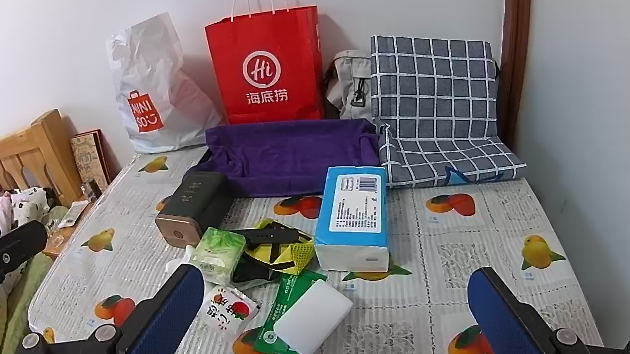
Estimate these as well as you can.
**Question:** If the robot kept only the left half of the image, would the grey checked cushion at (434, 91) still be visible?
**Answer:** no

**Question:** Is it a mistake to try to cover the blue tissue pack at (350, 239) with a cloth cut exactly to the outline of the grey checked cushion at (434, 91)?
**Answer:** no

